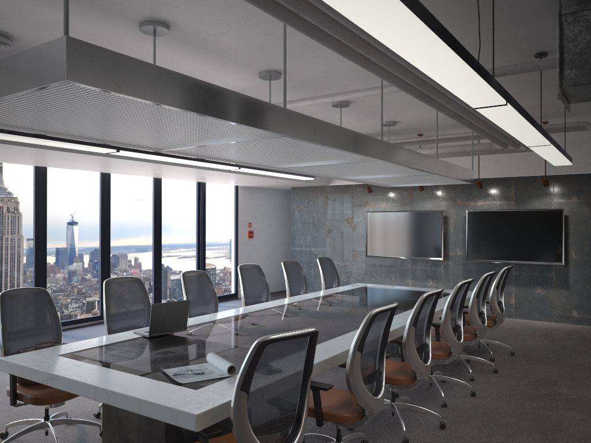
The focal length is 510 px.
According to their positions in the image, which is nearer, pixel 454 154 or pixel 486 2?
pixel 486 2

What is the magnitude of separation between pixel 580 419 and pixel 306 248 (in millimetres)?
7592

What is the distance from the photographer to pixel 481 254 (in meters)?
9.34

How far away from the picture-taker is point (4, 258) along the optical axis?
739cm

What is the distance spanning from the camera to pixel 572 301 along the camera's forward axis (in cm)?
863

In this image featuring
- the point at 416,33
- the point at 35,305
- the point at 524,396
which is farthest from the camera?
the point at 524,396

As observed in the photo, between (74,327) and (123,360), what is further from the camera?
(74,327)

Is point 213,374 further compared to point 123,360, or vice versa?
point 123,360

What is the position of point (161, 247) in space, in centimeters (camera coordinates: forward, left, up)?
(985, 257, -49)

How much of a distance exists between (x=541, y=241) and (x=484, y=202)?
120 cm

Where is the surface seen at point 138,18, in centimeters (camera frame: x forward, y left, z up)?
(415, 127, 165)

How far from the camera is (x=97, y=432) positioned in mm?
4131

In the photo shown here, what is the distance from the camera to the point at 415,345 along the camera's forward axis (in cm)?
404

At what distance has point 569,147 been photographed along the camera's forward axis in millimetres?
8661

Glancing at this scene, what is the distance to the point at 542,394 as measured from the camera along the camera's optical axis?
5.07m

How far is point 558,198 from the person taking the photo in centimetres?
875

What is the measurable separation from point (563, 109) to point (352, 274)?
5198mm

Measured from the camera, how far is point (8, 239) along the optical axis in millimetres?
7447

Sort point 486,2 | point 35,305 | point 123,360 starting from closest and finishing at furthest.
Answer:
point 123,360 < point 486,2 < point 35,305

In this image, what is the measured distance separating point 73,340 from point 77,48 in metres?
6.19

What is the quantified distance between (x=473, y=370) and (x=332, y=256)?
5547mm

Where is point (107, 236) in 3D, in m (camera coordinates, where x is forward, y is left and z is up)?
(8.81, 3.24, -0.25)

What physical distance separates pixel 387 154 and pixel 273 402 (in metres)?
3.00
